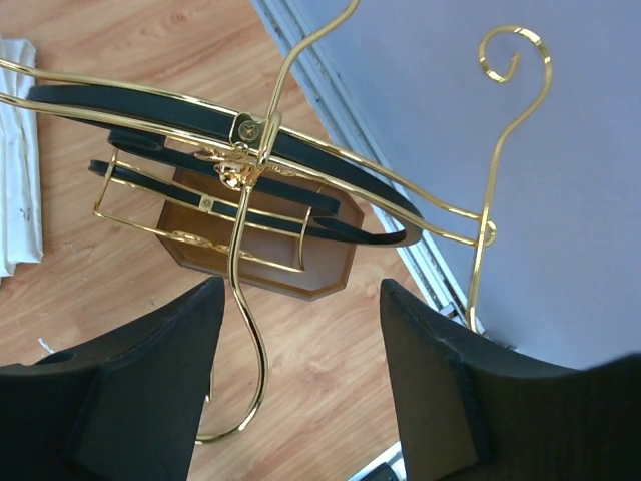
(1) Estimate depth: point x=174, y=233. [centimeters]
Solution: 40.4 cm or so.
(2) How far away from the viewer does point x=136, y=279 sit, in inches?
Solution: Looks like 16.2 in.
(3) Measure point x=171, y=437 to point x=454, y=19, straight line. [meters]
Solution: Estimated: 0.330 m.
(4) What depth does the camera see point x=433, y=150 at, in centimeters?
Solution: 41.4 cm, roughly.
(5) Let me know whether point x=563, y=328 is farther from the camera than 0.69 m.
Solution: nope
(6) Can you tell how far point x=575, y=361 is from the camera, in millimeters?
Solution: Roughly 389 mm.
